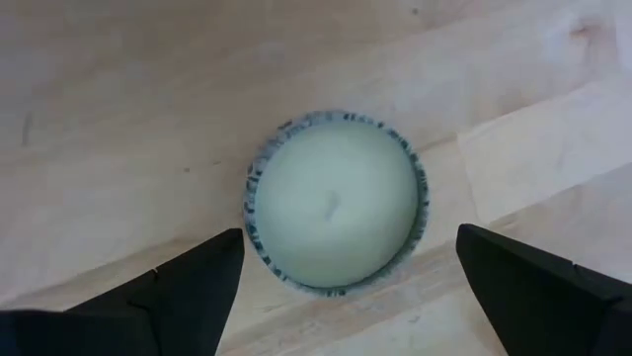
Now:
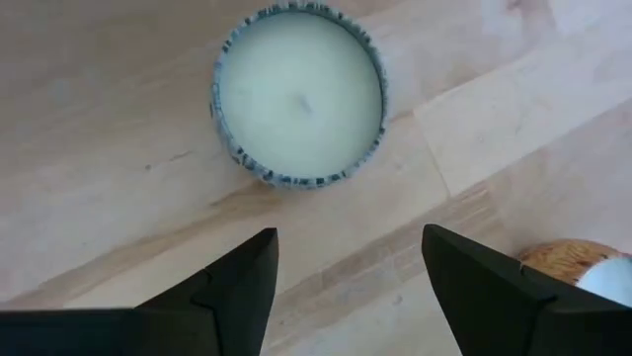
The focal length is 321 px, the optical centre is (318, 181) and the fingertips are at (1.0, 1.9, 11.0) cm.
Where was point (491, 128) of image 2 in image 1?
[532, 160]
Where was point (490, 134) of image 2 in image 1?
[529, 168]
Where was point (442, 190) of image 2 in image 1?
[473, 219]
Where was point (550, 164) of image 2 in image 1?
[584, 202]
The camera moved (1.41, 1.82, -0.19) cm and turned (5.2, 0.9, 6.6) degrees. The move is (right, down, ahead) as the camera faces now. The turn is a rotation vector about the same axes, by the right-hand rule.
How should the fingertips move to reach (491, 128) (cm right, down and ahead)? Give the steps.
Match in image 1: (532, 160)
Lens distortion: small
With the camera's turn undone = (532, 160) rotated by (-5.2, -0.9, -6.6) degrees = (522, 165)
Parallax in y = 165 − 128 = 37 px
Pixels from centre = 165 − 181 = -16 px
Depth = (focal length × move down − pixels from centre × move ahead) / parallax = (321 × 1.82 − (-16) × (-0.19)) / 37 = (584.22 − 3.04) / 37 = 581.18 / 37 = 15.7 cm
Right of the camera = (x − centre x) × depth / focal length = (491 − 318) × 15.7 / 321 = 8.5 cm
Down from the camera = (y − centre y) × depth / focal length = (128 − 181) × 15.7 / 321 = -2.6 cm
From the fingertips = (right, down, depth) − fingertips = (8.5, -2.6, 15.7) − (1.0, 1.9, 11.0) = (7.5, -4.5, 4.7) cm
Between the fingers? no
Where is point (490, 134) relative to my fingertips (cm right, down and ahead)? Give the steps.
Match in image 1: (529, 168)
Lens distortion: small
With the camera's turn undone = (529, 168) rotated by (-5.2, -0.9, -6.6) degrees = (520, 173)
Parallax in y = 173 − 134 = 39 px
Pixels from centre = 173 − 181 = -8 px
Depth = (focal length × move down − pixels from centre × move ahead) / parallax = (321 × 1.82 − (-8) × (-0.19)) / 39 = (584.22 − 1.52) / 39 = 582.7 / 39 = 14.9 cm
Right of the camera = (x − centre x) × depth / focal length = (490 − 318) × 14.9 / 321 = 8.0 cm
Down from the camera = (y − centre y) × depth / focal length = (134 − 181) × 14.9 / 321 = -2.2 cm
From the fingertips = (right, down, depth) − fingertips = (8.0, -2.2, 14.9) − (1.0, 1.9, 11.0) = (7.0, -4.1, 3.9) cm
Between the fingers? no
